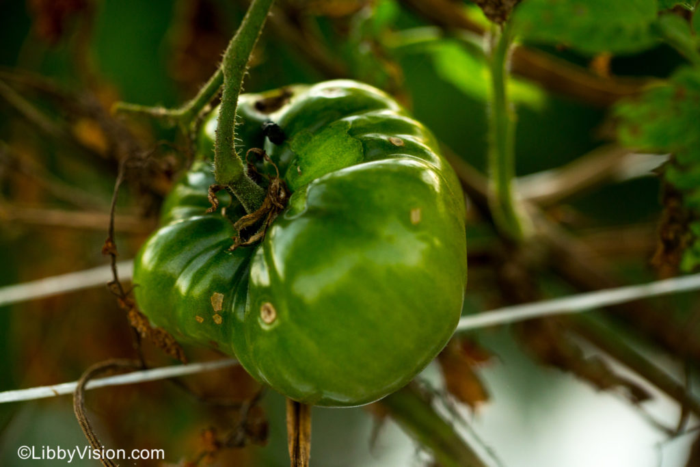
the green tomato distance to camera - 196 mm
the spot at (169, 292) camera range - 227 mm
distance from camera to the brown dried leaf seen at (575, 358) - 321 mm
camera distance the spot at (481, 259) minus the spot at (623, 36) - 79 mm
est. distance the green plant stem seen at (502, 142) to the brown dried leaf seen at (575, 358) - 92 mm
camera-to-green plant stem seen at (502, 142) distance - 290 mm
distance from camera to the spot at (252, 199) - 215 mm
